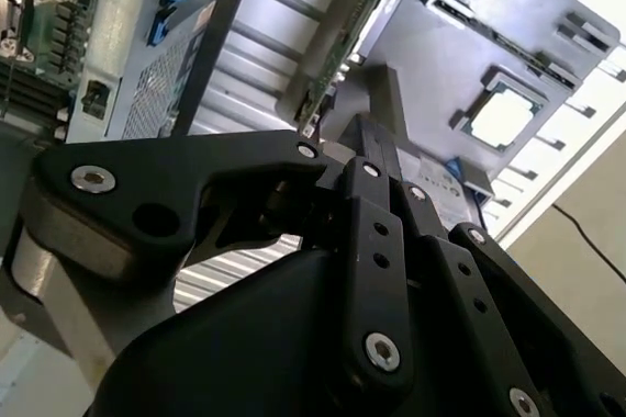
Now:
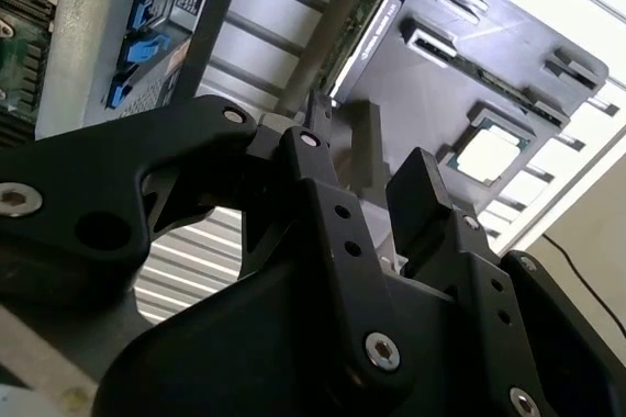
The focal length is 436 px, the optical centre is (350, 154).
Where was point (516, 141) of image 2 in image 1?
[529, 105]
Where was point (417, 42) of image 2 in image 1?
[436, 3]
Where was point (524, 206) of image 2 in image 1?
[535, 175]
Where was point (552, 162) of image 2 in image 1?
[564, 130]
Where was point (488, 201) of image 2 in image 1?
[500, 168]
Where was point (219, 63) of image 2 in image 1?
[241, 28]
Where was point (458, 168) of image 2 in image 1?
[472, 133]
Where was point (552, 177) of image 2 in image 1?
[564, 144]
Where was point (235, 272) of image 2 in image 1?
hidden
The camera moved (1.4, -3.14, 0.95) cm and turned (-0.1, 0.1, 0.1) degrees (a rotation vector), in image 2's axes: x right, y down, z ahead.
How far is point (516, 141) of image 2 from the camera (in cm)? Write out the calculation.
Same point in image 1: (529, 105)
Lens distortion: small
With the camera's turn undone = (529, 105) rotated by (0.1, -0.1, -0.1) degrees = (528, 104)
Shift in y = 104 - 141 = -37 px
Pixels from centre = 104 - 154 = -50 px
Depth = (focal length × move down - pixels from centre × move ahead) / shift = (436 × (-3.14) - (-50) × 0.95) / (-37) = (-1369.04 - (-47.5)) / (-37) = -1321.54 / (-37) = 35.7 cm
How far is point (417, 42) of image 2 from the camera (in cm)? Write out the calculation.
Same point in image 1: (436, 3)
Lens distortion: small
With the camera's turn undone = (436, 3) rotated by (0.1, -0.1, -0.1) degrees = (435, 2)
Shift in y = 2 - 42 = -40 px
Pixels from centre = 2 - 154 = -152 px
Depth = (focal length × move down - pixels from centre × move ahead) / shift = (436 × (-3.14) - (-152) × 0.95) / (-40) = (-1369.04 - (-144.4)) / (-40) = -1224.64 / (-40) = 30.6 cm
